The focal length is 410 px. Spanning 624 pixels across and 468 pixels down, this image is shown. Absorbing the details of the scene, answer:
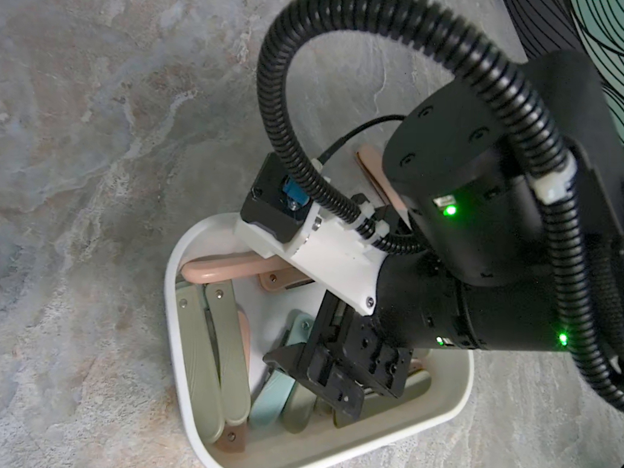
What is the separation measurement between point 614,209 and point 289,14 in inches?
4.73

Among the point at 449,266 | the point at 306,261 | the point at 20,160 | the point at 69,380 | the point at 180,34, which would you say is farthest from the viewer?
the point at 180,34

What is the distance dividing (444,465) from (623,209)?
305 millimetres

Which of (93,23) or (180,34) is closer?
(93,23)

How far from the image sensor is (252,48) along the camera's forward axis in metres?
0.421

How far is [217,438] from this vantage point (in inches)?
10.01

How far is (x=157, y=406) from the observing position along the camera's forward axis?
0.874 ft

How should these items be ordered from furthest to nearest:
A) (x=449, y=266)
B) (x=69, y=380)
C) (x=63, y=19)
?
1. (x=63, y=19)
2. (x=69, y=380)
3. (x=449, y=266)

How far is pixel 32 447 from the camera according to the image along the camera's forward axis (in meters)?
0.225

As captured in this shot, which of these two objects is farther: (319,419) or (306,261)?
(319,419)

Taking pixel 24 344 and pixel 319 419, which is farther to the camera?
pixel 319 419

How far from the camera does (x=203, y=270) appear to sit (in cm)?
26.6

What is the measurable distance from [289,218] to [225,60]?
0.247 meters

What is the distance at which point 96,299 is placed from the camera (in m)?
0.272

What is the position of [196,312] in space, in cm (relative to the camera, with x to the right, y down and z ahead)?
(-8.1, 5.3, 27.6)

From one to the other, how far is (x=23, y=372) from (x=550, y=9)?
0.869 m

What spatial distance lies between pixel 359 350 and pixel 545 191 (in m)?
0.139

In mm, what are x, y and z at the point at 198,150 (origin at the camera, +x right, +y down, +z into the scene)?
(-98, -64, 352)

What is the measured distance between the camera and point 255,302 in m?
0.323

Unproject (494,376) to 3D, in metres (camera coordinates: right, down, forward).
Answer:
(0.197, 0.147, 0.437)

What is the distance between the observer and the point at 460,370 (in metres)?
0.344

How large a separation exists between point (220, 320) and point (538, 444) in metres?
0.382

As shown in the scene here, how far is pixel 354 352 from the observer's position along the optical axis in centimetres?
23.3
